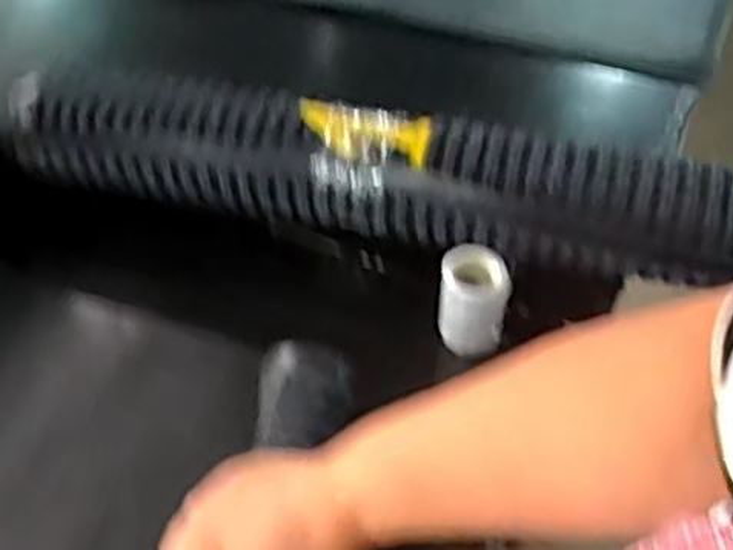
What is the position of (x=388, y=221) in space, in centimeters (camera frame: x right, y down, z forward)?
(1.7, -4.1, 71.3)

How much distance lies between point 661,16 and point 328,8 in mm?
417

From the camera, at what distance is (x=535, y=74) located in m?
0.932

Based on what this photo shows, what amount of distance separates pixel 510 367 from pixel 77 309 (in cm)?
38.1

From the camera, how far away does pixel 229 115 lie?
71.7 cm

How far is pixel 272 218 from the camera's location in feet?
2.470

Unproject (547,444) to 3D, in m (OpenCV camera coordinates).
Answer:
(0.084, 0.079, 0.431)

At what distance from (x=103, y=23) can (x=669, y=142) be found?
68.6cm

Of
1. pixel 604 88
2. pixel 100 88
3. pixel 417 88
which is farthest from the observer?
pixel 417 88

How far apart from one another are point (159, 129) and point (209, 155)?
0.049m

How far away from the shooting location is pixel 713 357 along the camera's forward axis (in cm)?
40.8

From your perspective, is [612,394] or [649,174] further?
[649,174]

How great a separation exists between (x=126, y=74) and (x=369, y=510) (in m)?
0.463

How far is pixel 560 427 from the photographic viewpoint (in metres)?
0.430

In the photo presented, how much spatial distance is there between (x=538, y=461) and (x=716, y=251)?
0.262 metres

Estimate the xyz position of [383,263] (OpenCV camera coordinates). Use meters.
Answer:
(0.013, -0.009, 0.735)

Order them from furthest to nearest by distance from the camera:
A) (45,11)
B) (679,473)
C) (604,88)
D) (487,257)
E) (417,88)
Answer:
1. (45,11)
2. (417,88)
3. (604,88)
4. (487,257)
5. (679,473)

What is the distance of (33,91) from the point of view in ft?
2.459

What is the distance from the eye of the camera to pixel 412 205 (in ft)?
2.272

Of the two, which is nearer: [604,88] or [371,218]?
[371,218]

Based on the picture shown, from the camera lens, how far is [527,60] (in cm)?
92.0

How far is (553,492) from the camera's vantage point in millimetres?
430

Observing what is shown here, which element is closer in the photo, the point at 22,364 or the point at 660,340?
the point at 660,340
